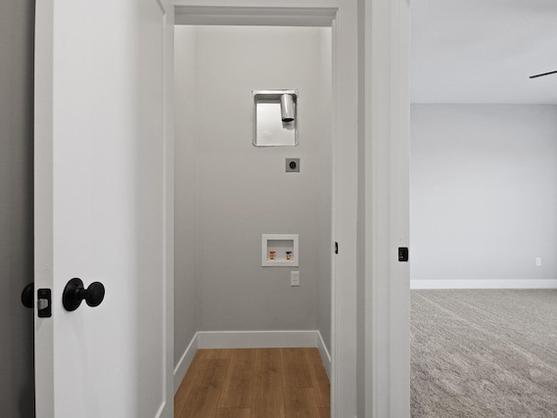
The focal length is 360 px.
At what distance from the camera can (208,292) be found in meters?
2.90

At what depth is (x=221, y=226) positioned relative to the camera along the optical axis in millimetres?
2918

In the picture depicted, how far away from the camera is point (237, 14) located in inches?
68.3

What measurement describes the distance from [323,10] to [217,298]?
7.14 feet

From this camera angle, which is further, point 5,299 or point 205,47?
point 205,47

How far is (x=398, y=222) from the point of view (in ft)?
4.62

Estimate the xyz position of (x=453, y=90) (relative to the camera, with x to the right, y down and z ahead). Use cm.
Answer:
(242, -164, 502)

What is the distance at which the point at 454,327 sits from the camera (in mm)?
3648

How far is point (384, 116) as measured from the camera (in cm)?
141

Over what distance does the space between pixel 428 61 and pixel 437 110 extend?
1.74 meters

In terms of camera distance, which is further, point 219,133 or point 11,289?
point 219,133

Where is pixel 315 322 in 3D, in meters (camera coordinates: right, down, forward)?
(0.30, 0.93, 2.95)

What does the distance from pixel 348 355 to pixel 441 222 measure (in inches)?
175

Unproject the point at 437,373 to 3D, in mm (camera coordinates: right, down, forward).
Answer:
(1109, 1152, 2541)

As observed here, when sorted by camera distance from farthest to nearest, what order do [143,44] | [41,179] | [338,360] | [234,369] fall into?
1. [234,369]
2. [338,360]
3. [143,44]
4. [41,179]

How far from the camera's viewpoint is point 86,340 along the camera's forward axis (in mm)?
844

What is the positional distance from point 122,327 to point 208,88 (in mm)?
2251

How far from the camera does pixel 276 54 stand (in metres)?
2.91

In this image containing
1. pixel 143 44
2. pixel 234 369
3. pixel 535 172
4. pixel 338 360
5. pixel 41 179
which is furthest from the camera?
pixel 535 172

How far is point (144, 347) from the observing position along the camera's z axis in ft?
4.32

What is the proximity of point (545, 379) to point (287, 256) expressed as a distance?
1966mm

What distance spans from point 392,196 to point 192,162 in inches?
68.4

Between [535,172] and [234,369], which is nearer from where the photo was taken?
[234,369]
